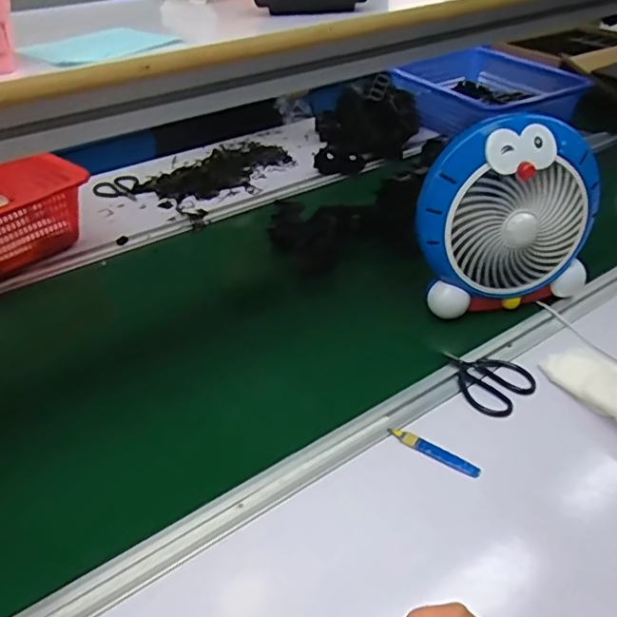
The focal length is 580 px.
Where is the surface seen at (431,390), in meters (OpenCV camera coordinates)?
(0.141, 0.093, 0.661)

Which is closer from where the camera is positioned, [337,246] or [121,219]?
[337,246]

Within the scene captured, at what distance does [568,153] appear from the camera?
695 mm

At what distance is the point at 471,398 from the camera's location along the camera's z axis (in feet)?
2.099

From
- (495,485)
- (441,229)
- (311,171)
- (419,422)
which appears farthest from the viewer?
(311,171)

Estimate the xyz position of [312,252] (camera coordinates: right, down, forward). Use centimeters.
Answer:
(0.6, -8.3, 85.1)

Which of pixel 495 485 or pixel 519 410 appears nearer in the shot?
pixel 495 485

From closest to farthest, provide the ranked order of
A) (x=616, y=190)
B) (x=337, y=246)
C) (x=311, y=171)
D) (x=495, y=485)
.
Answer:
(x=495, y=485) < (x=337, y=246) < (x=311, y=171) < (x=616, y=190)

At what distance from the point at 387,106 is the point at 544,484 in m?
0.835

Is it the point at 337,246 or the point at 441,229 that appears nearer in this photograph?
the point at 441,229

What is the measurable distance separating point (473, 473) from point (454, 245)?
27.1 centimetres

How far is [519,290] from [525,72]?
77.1cm

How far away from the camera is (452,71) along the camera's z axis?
1.379 m

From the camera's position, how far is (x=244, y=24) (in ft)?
2.024

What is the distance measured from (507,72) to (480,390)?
3.081 feet

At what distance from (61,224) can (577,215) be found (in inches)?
29.93

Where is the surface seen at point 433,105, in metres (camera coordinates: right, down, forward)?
(0.262, -0.425, 1.183)

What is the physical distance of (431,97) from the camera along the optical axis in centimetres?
117.3

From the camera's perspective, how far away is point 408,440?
0.599 meters

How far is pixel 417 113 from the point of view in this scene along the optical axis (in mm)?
1288

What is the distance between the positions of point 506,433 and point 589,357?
0.507 ft

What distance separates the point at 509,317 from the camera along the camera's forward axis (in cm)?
75.0

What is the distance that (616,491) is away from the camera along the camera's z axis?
0.535 meters
